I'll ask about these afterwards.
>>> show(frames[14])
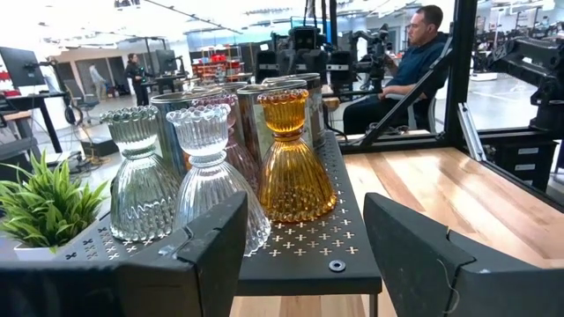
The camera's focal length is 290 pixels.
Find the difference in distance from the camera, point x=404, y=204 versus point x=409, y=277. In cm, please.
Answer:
about 40.6 centimeters
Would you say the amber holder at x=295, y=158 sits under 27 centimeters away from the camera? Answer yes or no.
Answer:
yes
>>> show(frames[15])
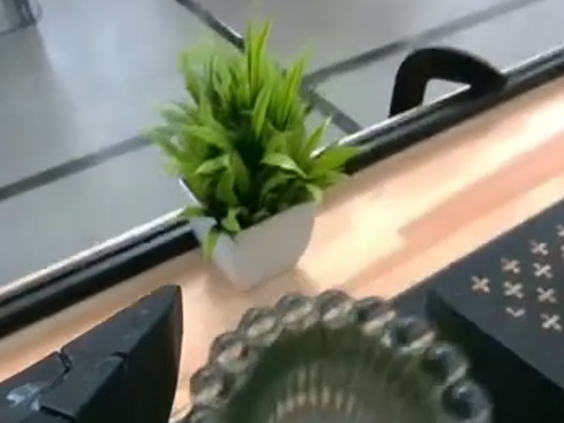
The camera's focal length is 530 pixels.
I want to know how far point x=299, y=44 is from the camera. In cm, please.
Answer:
about 250.0 centimeters
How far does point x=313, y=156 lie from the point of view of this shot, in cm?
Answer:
about 29.5 centimeters
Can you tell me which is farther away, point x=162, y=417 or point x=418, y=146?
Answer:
point x=418, y=146
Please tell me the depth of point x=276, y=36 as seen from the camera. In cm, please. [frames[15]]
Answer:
about 255.7 centimeters
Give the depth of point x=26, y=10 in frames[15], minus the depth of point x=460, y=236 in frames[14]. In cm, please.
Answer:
259.7 centimeters
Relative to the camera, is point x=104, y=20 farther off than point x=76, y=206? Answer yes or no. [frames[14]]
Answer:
yes
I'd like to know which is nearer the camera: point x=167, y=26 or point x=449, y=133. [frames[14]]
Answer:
point x=449, y=133
